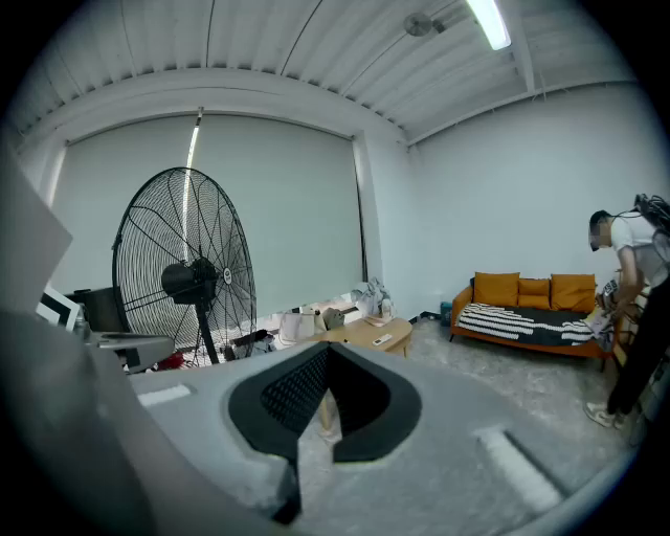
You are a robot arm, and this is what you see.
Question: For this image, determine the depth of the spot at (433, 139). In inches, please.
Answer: 68.0 inches

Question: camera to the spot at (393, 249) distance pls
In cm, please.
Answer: 176.4 centimeters

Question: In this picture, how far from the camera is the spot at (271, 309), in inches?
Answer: 50.3 inches

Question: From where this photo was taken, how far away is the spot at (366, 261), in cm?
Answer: 186.5 centimeters

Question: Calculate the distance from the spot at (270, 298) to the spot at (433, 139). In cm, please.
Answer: 297.7 centimeters

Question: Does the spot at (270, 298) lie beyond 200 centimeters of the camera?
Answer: No

